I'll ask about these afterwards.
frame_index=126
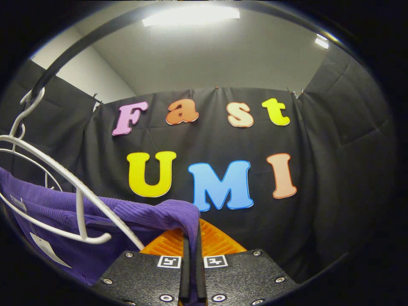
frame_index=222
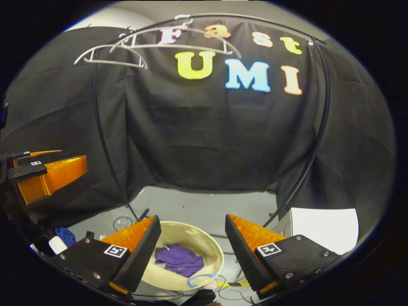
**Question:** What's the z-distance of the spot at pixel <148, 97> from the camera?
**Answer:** Somewhere near 94 cm.

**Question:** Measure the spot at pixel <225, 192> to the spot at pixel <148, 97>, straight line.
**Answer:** Roughly 117 cm in a straight line.

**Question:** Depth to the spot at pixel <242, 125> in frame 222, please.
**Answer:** 97 cm.

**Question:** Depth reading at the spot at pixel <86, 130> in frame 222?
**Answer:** Somewhere near 62 cm.

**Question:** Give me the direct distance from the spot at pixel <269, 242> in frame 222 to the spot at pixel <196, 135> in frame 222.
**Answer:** Somewhere around 98 cm.

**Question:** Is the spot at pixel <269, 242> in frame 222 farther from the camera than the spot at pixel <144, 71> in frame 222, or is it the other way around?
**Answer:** The spot at pixel <144, 71> in frame 222, it's more distant.

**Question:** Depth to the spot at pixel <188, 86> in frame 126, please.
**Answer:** Roughly 215 cm from the viewpoint.

